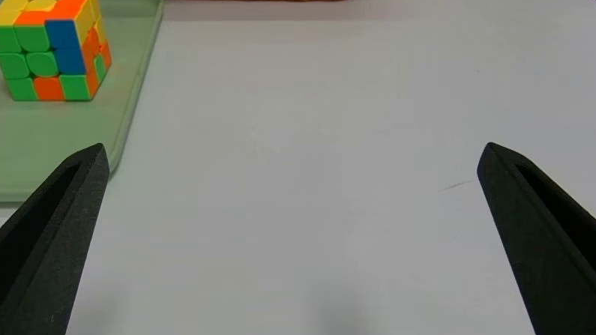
| depth at the white table at pixel column 321, row 243 | 24 centimeters. |
| closer: the spot at pixel column 134, row 100 or the spot at pixel column 343, row 258 | The spot at pixel column 343, row 258. |
| est. distance the spot at pixel column 319, row 75 to the spot at pixel column 333, row 270 | 18 centimeters. |
| depth to the spot at pixel column 420, row 143 | 31 centimeters. |
| the spot at pixel column 145, row 52 depth | 36 centimeters. |
| deeper object, the spot at pixel column 333, row 270 vs the spot at pixel column 319, row 75 | The spot at pixel column 319, row 75. |
| sensor-to-spot at pixel column 144, row 40 distance | 38 centimeters. |
